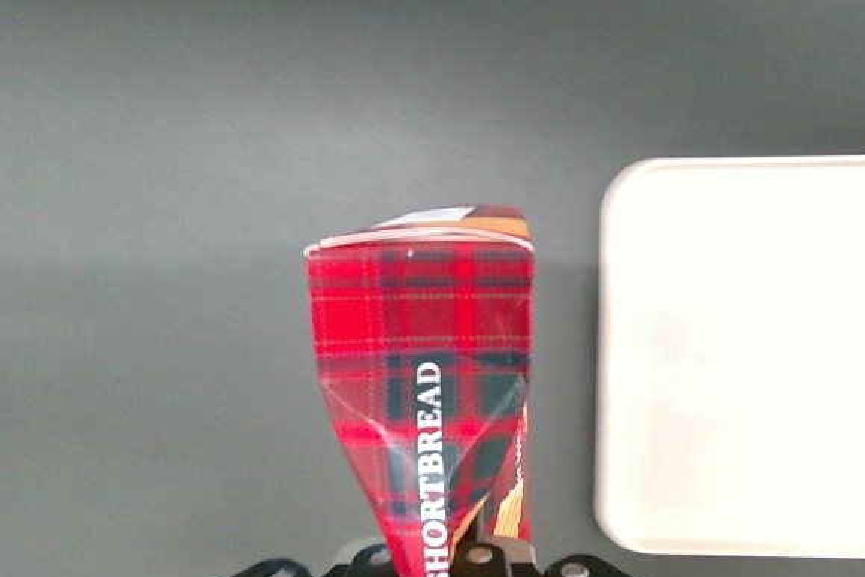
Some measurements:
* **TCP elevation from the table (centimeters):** 23
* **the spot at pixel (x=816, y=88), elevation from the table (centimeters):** 0
